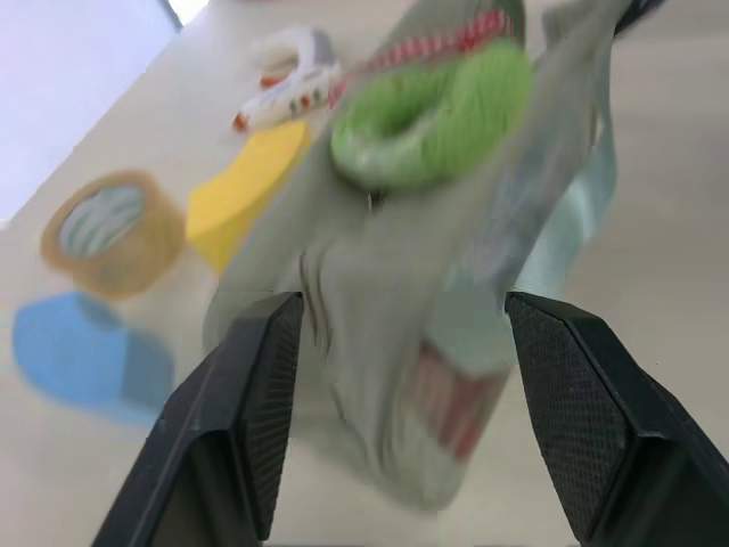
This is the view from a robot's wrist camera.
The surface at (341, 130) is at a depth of 13.4 cm.
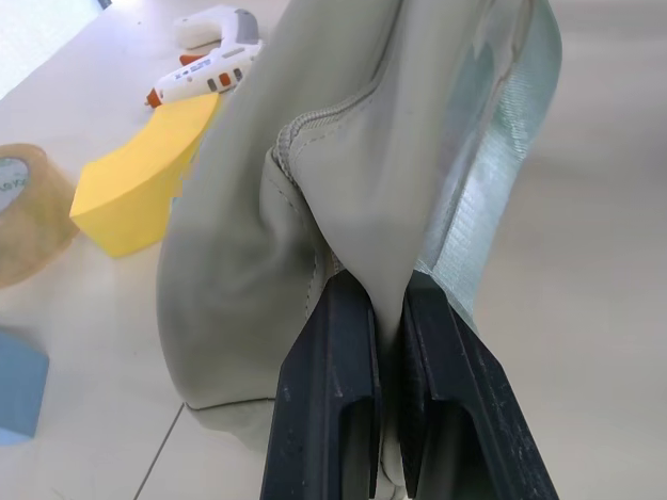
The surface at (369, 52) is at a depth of 10.6 cm.
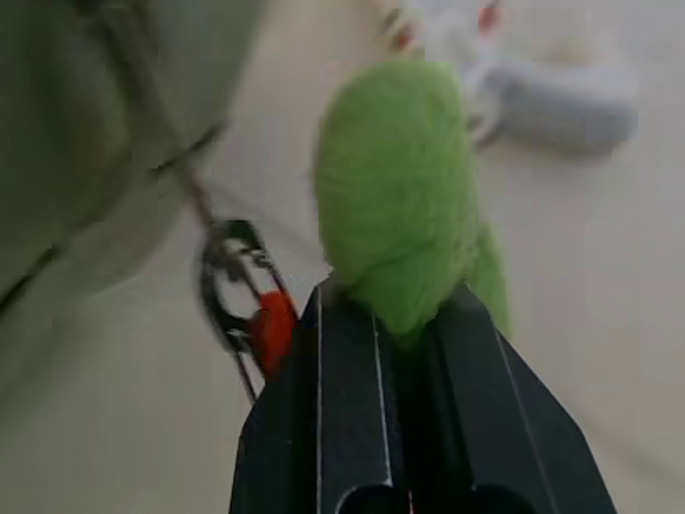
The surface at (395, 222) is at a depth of 7.4 cm.
